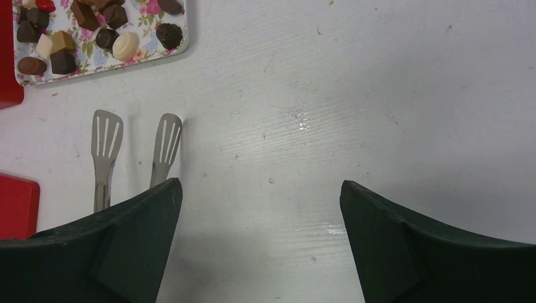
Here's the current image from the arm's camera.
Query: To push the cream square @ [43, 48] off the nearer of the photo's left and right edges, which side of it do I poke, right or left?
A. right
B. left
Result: A.
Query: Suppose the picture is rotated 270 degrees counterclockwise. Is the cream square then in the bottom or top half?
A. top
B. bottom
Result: A.
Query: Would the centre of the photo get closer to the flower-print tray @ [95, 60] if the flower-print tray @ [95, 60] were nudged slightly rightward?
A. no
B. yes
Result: B.
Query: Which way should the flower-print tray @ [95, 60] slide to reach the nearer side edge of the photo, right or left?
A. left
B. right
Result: A.
